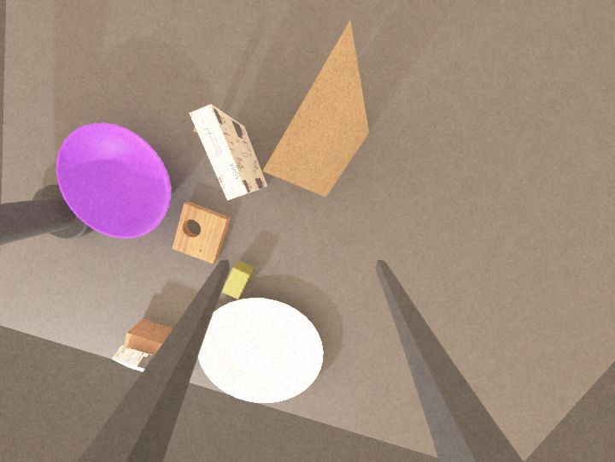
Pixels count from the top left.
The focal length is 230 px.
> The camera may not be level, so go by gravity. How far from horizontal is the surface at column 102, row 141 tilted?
51°.
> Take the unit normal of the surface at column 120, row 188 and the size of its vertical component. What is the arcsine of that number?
88°.
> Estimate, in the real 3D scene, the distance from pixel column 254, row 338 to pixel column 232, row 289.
12.7 cm.
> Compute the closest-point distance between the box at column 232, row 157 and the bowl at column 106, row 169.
9.4 cm.
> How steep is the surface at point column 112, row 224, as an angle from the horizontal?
58°.
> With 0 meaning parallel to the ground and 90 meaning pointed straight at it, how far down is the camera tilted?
75°.
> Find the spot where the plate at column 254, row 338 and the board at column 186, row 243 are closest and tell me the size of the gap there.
7.6 cm.
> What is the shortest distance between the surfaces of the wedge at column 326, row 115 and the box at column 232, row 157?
3.8 cm.
